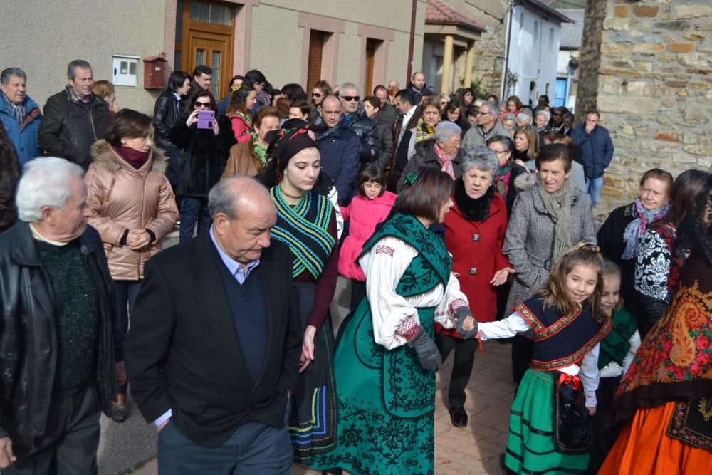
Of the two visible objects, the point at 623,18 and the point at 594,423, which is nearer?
the point at 594,423

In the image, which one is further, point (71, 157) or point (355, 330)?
point (71, 157)

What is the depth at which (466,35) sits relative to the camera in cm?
2664

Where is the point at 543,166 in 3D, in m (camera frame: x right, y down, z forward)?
(1.34, -0.51, 5.68)

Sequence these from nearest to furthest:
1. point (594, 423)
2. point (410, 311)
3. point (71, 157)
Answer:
point (410, 311), point (594, 423), point (71, 157)

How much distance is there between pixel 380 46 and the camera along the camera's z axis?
1844 cm

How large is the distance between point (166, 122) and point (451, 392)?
17.6ft

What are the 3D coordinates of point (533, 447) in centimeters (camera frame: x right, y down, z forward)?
(97, 114, 432)

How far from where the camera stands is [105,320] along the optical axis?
133 inches

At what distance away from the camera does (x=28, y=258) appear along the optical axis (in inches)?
121

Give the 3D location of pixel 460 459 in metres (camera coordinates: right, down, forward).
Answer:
(0.66, 1.40, 5.02)

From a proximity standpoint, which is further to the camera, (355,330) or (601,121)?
(601,121)

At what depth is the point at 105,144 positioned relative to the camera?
4961mm

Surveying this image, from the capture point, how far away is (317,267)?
414cm

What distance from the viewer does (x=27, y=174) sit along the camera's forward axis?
3.17 meters

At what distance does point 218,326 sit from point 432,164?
4679mm

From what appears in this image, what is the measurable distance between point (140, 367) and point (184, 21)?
10230mm

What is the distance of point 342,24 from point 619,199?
6652 mm

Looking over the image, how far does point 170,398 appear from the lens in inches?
121

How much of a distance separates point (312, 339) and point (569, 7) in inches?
3044

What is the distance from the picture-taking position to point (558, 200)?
5.71 m

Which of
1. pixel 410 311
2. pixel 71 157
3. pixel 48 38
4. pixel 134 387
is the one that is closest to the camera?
pixel 134 387

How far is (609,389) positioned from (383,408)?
1.75 meters
